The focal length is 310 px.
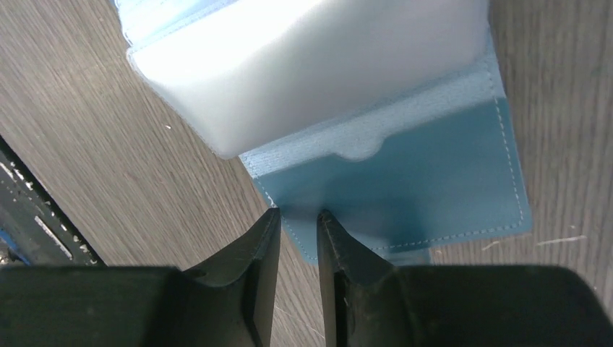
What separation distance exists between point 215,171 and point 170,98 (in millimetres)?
56

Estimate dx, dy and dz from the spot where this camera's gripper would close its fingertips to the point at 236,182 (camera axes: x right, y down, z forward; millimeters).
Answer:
(-30, -15, 4)

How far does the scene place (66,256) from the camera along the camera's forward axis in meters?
0.22

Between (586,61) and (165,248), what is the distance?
21.5 centimetres

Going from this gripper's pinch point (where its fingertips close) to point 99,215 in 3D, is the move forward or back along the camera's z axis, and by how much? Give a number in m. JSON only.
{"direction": "forward", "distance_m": 0.041}

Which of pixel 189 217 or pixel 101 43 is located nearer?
pixel 101 43

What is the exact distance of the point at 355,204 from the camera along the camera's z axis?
0.14 meters

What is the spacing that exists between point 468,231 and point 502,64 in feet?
0.22

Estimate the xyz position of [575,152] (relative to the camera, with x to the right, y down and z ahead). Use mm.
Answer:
(98, -9, 112)

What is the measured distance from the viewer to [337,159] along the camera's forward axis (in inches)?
4.86

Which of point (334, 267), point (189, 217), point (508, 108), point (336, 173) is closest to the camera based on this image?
point (334, 267)

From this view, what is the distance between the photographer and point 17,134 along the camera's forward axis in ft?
0.55

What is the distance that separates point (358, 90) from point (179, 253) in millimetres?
153

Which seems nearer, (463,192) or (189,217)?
(463,192)

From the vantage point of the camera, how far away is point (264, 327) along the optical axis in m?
0.09

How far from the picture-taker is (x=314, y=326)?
0.667ft

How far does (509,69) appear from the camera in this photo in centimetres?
10.2

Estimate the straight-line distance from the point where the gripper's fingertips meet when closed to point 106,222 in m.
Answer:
0.13

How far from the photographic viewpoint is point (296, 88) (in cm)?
9.6

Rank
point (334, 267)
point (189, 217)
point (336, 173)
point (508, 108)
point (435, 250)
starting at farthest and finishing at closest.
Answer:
point (189, 217) > point (435, 250) > point (336, 173) > point (508, 108) > point (334, 267)

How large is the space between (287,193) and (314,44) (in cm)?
6.8

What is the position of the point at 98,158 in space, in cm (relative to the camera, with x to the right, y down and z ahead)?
(-10.9, -1.0, 16.5)

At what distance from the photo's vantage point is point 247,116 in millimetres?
103

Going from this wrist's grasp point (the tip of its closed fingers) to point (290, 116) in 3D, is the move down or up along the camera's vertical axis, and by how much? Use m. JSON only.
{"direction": "up", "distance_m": 0.038}

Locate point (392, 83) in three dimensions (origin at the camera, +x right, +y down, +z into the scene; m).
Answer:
(0.028, -0.029, 0.097)

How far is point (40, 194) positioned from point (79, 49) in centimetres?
11.2
